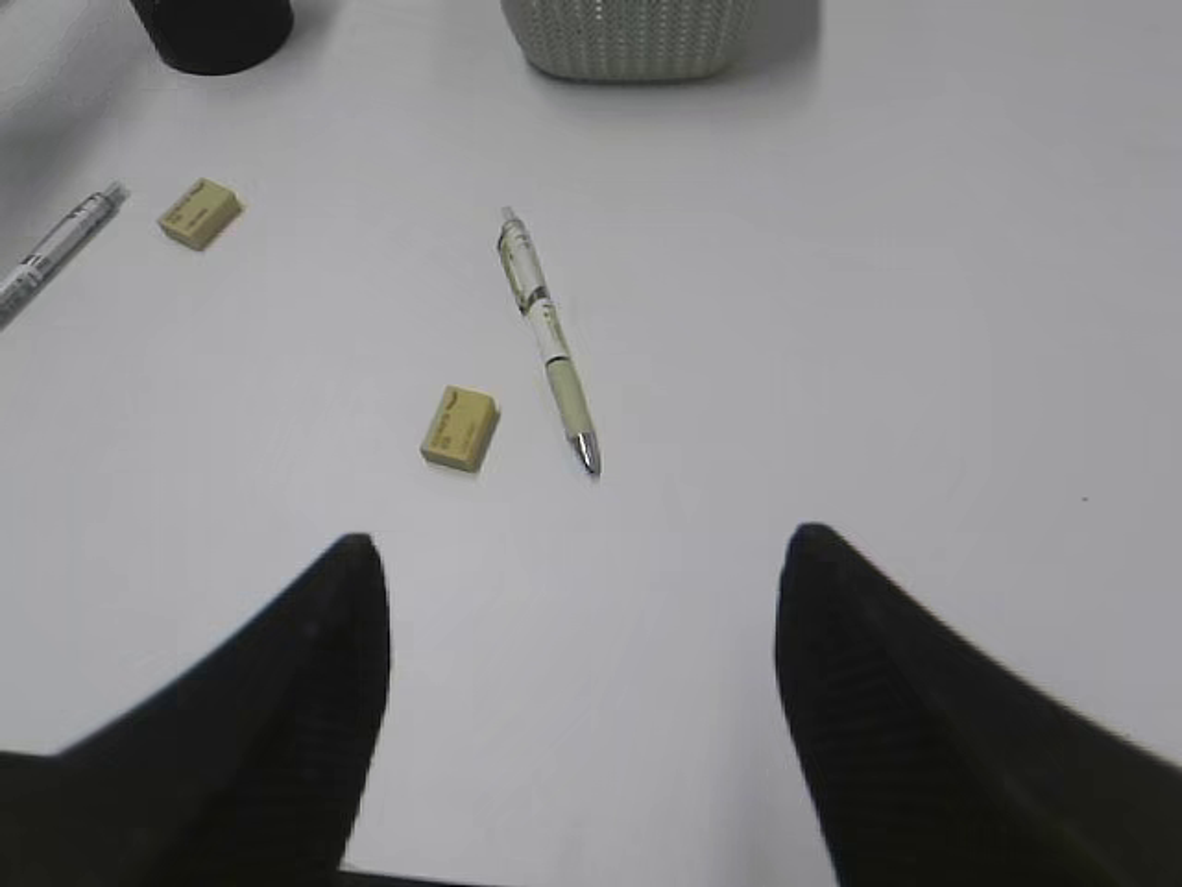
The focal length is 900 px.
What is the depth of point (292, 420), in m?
0.388
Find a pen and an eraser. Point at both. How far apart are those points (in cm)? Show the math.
Pen: pixel (523, 268), depth ≈ 41.6 cm
Eraser: pixel (457, 438), depth ≈ 36.9 cm
Difference across the image ≈ 8.0 cm
Depth difference = 41.6 - 36.9 = 4.7 cm
Straight-line distance = sqrt(difference across the image^2 + depth difference^2) = sqrt(8.0^2 + 4.7^2) = 9.3 cm
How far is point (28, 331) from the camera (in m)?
0.416
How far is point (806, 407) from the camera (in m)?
0.384
